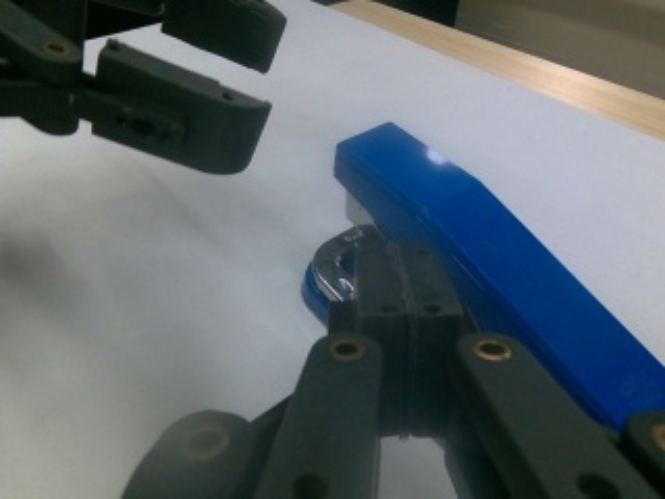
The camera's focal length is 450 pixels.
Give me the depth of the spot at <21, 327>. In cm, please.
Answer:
approx. 17 cm
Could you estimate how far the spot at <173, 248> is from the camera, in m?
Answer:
approx. 0.19 m
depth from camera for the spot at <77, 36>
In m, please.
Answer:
approx. 0.15 m
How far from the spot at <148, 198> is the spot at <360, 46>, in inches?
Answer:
approx. 8 in
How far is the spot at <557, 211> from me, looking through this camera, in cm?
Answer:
approx. 20 cm
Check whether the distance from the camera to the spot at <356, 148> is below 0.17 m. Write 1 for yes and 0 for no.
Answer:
1
